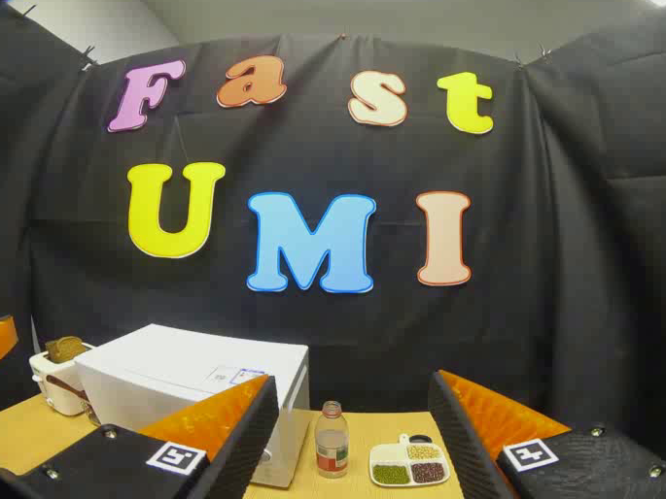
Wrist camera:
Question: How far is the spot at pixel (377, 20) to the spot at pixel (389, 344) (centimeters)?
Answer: The estimated distance from the spot at pixel (389, 344) to the spot at pixel (377, 20) is 188.6 centimeters.

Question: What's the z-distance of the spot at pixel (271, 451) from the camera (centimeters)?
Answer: The spot at pixel (271, 451) has a depth from the camera of 37.1 centimeters.

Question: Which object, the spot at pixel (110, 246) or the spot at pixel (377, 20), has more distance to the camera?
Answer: Seen from the camera, of the spot at pixel (110, 246) and the spot at pixel (377, 20) the further one is the spot at pixel (377, 20).

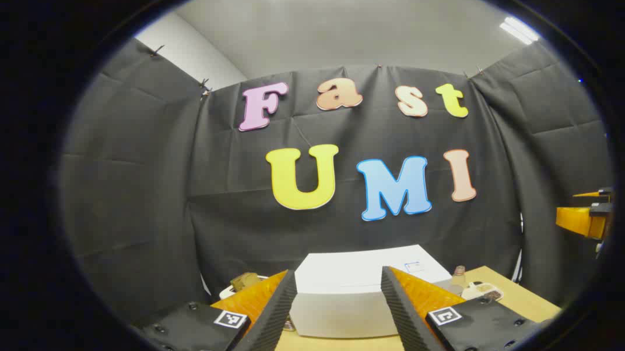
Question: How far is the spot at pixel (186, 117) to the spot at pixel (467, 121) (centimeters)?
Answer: The estimated distance from the spot at pixel (467, 121) to the spot at pixel (186, 117) is 180.8 centimeters.

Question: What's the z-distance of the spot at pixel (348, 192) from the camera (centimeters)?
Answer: The spot at pixel (348, 192) has a depth from the camera of 87.4 centimeters.

